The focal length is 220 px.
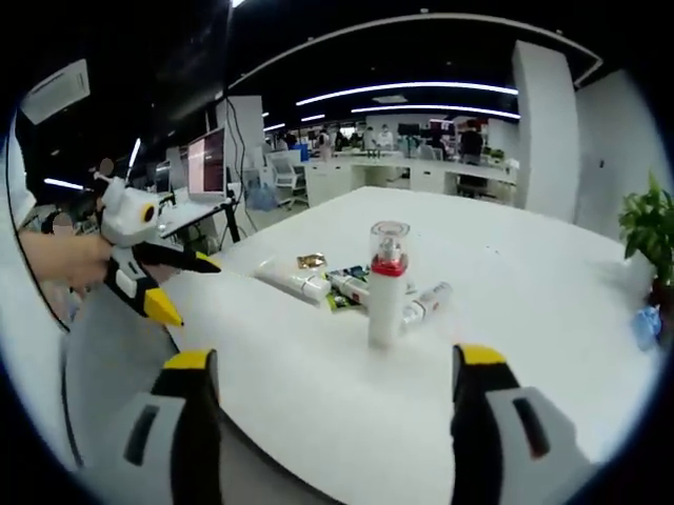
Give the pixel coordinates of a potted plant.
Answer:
[647, 217]

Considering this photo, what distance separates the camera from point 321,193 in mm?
3030

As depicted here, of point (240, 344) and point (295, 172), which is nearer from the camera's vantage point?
point (240, 344)

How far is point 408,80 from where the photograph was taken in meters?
3.401

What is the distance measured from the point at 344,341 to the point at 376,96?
6.287 meters

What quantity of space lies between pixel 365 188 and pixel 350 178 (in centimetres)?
159.1

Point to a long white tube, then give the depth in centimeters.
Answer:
(290, 281), 40.8 centimeters

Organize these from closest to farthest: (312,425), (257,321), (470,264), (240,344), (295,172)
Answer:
(312,425), (240,344), (257,321), (470,264), (295,172)

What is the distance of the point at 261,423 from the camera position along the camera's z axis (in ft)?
0.599

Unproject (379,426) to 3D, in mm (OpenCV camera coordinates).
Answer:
(47, 187, 176)

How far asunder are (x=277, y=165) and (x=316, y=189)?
0.971 m

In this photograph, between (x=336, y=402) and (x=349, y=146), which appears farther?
(x=349, y=146)

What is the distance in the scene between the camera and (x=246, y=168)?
3848mm

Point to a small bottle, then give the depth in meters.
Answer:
(427, 304), 0.308 meters

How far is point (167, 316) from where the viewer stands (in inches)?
6.41

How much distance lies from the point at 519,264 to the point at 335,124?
584.6cm

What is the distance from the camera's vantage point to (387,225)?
0.234m

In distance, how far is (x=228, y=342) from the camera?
29.9 cm

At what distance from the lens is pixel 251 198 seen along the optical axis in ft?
12.054

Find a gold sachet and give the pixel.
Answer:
(309, 259)

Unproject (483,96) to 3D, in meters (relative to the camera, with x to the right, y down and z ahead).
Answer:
(3.727, -3.881, 3.518)
